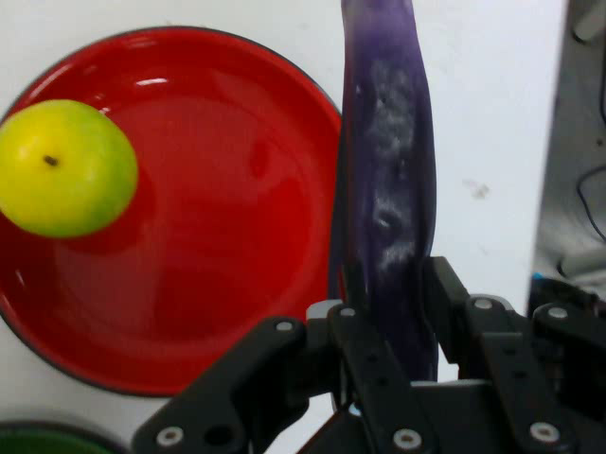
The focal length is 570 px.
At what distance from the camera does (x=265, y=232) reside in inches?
15.55

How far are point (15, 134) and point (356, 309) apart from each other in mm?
257

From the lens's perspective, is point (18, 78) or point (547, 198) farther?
point (547, 198)

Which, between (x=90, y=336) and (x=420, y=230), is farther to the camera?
(x=90, y=336)

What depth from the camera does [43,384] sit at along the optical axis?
0.36m

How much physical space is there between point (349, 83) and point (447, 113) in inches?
9.94

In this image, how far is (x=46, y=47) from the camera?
41.6 cm

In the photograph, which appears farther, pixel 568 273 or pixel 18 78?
pixel 568 273

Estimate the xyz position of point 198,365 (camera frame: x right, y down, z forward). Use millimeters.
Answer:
(-67, 89, 366)

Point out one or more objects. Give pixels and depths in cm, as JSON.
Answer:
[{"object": "round yellow-green apple", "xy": [65, 169], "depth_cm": 32.3}]

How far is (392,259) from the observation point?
19.3cm

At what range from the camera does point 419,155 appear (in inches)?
7.91

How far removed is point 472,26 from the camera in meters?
0.46

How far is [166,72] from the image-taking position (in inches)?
16.08

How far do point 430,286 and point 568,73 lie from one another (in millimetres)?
1064

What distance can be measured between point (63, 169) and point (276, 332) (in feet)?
0.75

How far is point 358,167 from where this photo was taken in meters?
0.20

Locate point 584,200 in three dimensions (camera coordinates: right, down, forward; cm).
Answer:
(50.5, -4.6, 104.0)
